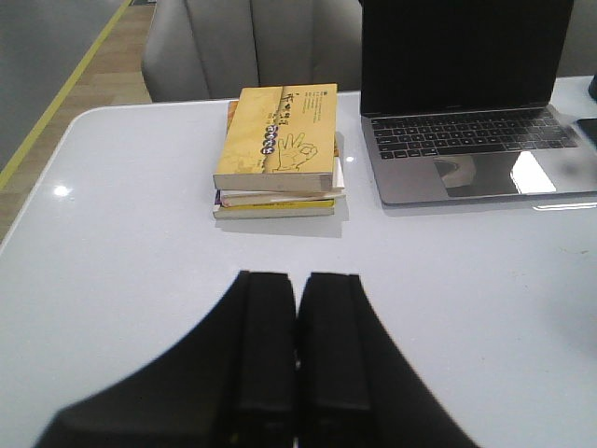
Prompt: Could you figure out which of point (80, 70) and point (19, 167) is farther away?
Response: Point (80, 70)

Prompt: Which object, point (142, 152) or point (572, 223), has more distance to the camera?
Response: Point (142, 152)

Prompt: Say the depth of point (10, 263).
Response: 54 centimeters

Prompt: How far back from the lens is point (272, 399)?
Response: 7 centimeters

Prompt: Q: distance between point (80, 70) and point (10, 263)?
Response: 252 centimeters

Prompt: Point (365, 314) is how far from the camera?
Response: 10 centimeters

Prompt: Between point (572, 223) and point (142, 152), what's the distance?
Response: 59 centimeters

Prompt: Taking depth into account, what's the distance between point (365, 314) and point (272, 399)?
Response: 3 centimeters

